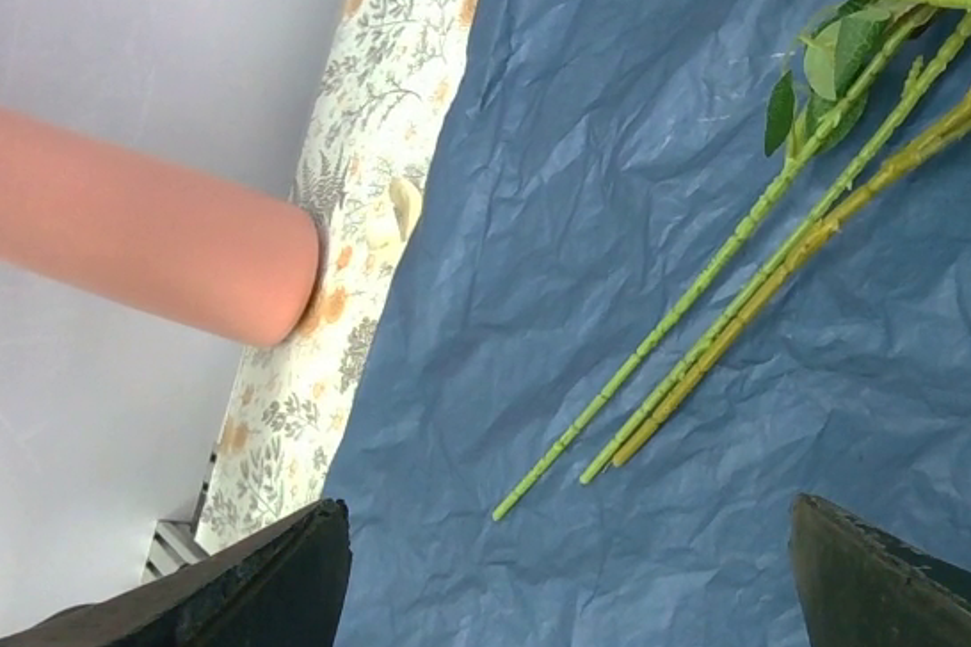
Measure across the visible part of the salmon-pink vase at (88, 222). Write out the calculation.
Physical span ~ 10.1 cm
Edge pixels: (69, 283), (114, 146)
Apparent span = sqrt((114 - 69)**2 + (283 - 146)**2) = 144 px
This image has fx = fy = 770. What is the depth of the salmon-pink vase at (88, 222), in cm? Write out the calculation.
Depth = focal length * physical span / apparent span = 770 * 10.1 / 144 = 54.0 cm
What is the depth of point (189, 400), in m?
0.780
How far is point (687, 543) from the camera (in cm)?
31.2
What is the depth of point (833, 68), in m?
0.264
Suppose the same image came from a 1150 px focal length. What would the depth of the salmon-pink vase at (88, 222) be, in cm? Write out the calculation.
Depth = focal length * physical span / apparent span = 1150 * 10.1 / 144 = 80.7 cm
